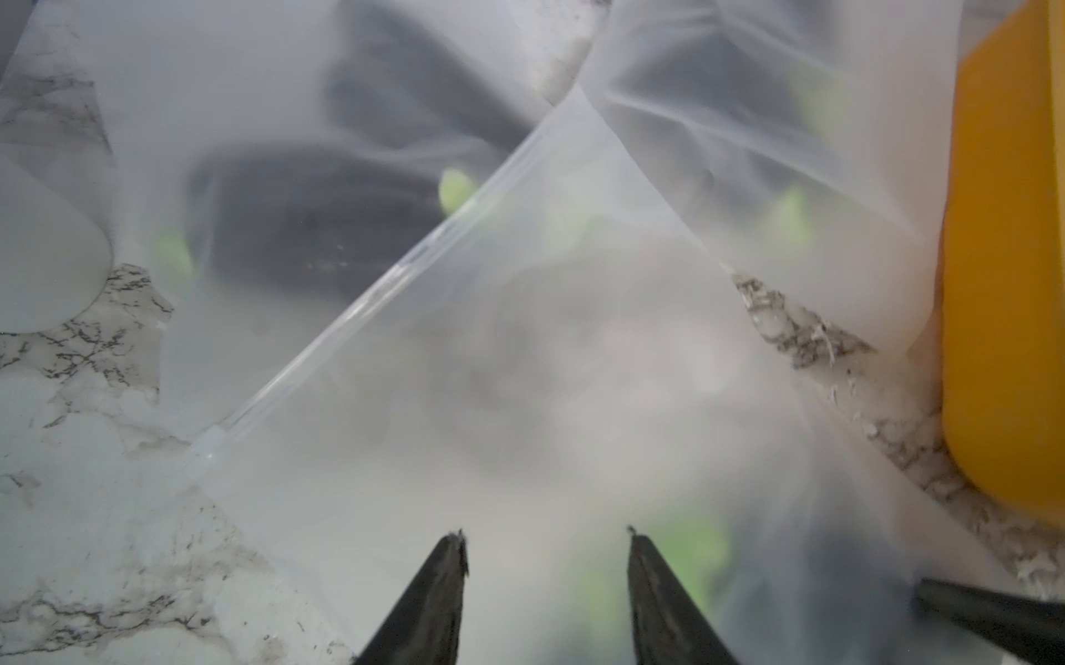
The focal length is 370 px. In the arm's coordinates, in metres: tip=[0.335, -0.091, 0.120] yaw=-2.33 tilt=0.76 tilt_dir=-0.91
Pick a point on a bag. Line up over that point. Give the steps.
Bag: at (545, 393)
Where the gripper would land: (509, 499)
Error right in the image: about 0.020 m
Error up in the image: about 0.052 m
Image right, in the arm's axes = (cos(yaw), sin(yaw)) = (cos(-2.33), sin(-2.33)) = (-0.688, -0.725)
Image up, in the arm's axes = (-sin(yaw), cos(yaw)) = (0.725, -0.688)
Move = error right * image right + error up * image up = 0.020 * (-0.688, -0.725) + 0.052 * (0.725, -0.688) = (0.024, -0.050) m
New position = tip + move = (0.335, -0.091) + (0.024, -0.050) = (0.359, -0.141) m
Length of the move = sqrt(0.024^2 + (-0.050)^2) = 0.055 m
Lined up before the move (within 0.02 m)? 0.055 >= 0.02, so no
